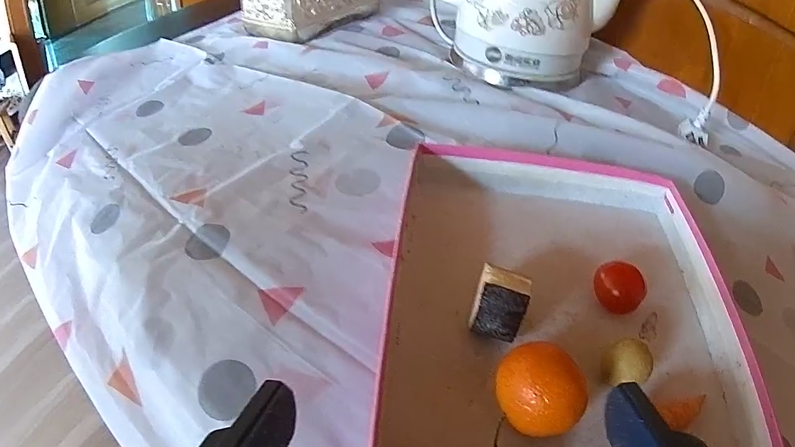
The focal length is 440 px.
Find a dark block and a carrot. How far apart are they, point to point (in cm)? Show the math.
Dark block: pixel (500, 302), depth ≈ 19.6 cm
Carrot: pixel (684, 406), depth ≈ 18.5 cm
Difference across the image ≈ 10.7 cm
Depth difference = 19.6 - 18.5 = 1.1 cm
Total distance = sqrt(difference across the image^2 + depth difference^2) = sqrt(10.7^2 + 1.1^2) = 10.8 cm
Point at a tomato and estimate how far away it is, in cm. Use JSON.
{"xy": [619, 285], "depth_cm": 22.5}
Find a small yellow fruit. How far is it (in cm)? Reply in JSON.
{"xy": [628, 359], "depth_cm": 19.1}
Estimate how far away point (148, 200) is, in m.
0.259
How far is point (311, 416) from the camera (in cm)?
18.0
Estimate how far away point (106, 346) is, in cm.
19.9
